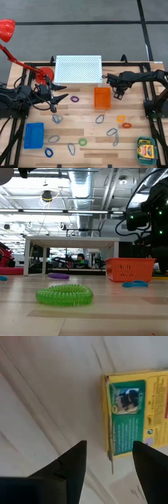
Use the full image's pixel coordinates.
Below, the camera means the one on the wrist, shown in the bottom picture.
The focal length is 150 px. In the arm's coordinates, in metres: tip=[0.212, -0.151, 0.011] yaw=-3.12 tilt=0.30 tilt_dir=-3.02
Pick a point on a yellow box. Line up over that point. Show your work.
Yellow box: at (151, 410)
Spot straight below the gripper: (98, 431)
Error right in the image: about 0.044 m
Error up in the image: about 0.019 m
Image right, in the arm's axes = (cos(yaw), sin(yaw)) = (cos(-3.12), sin(-3.12)) = (-1.000, -0.022)
Image up, in the arm's axes = (-sin(yaw), cos(yaw)) = (0.022, -1.000)
Move = error right * image right + error up * image up = 0.044 * (-1.000, -0.022) + 0.019 * (0.022, -1.000) = (-0.044, -0.020) m
Target = tip + move = (0.212, -0.151) + (-0.044, -0.020) = (0.168, -0.171) m
Distance to move = sqrt((-0.044)^2 + (-0.020)^2) = 0.048 m
Lined up before the move (within 0.02 m)? 0.048 >= 0.02, so no
